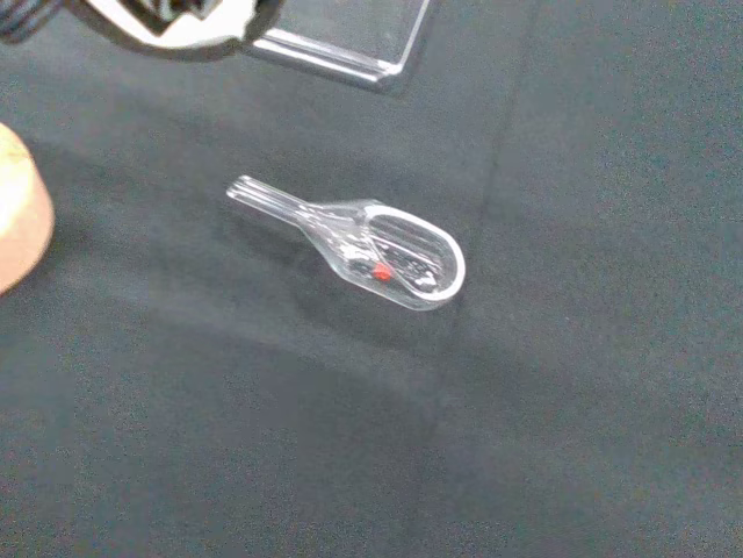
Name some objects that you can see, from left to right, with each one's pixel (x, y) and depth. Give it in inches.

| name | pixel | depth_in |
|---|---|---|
| round wooden object | [27, 219] | 10.8 |
| clear plastic tray | [374, 44] | 14.9 |
| small red object | [383, 273] | 11.6 |
| clear plastic scoop | [401, 257] | 11.6 |

